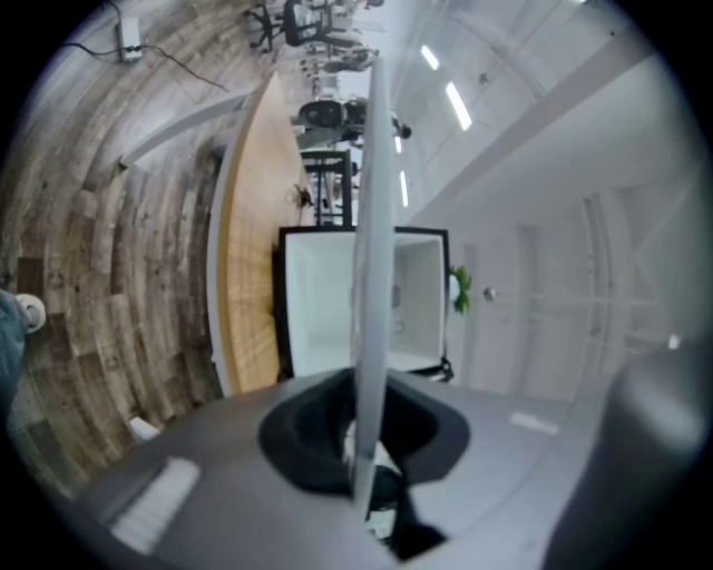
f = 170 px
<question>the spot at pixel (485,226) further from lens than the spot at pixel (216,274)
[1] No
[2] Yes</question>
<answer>2</answer>
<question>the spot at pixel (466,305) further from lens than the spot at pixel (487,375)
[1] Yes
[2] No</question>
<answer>2</answer>
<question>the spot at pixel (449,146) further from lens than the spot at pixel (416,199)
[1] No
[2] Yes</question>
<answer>1</answer>
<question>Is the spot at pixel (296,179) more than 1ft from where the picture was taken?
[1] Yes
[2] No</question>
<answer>1</answer>
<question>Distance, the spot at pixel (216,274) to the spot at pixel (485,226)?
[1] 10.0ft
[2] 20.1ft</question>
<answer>1</answer>
